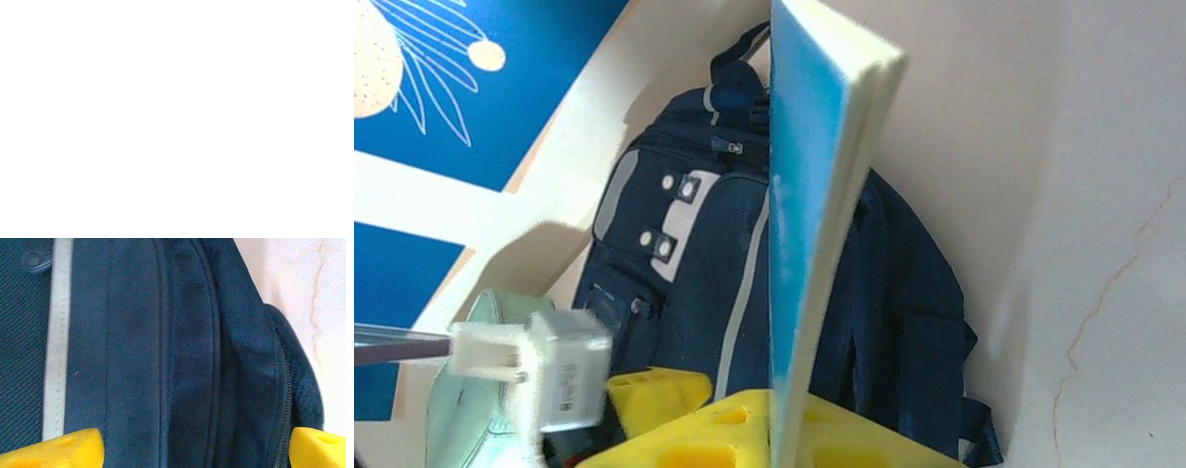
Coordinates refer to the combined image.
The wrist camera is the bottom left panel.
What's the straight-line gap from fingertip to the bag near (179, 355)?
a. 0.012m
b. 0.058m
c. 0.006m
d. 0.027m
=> b.
